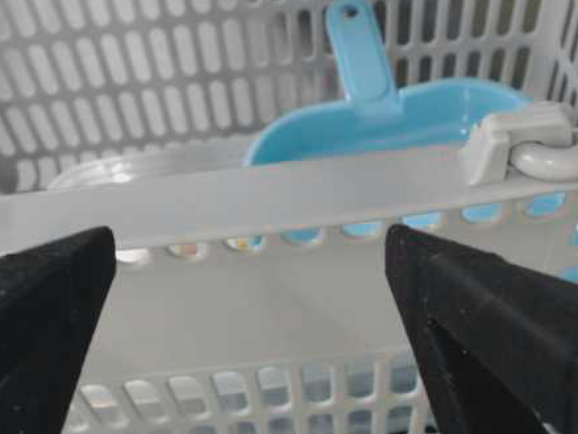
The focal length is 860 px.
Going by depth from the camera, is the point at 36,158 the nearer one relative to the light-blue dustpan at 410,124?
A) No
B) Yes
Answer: A
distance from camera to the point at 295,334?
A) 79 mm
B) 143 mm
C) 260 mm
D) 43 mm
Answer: C
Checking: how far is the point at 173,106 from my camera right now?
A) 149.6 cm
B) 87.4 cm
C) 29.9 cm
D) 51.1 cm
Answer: D
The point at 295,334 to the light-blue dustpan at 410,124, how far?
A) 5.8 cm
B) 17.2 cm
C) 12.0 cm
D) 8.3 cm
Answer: B
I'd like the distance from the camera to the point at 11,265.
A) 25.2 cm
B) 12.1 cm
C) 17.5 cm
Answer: B
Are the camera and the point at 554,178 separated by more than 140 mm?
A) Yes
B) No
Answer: A
